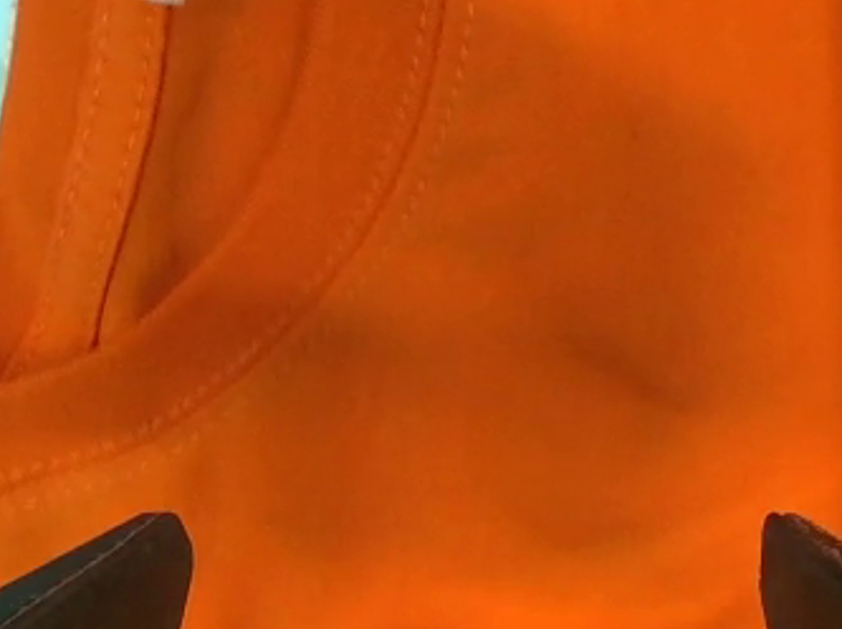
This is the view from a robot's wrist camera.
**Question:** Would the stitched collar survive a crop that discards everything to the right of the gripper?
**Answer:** Yes

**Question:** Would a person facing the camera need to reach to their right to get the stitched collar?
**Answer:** Yes

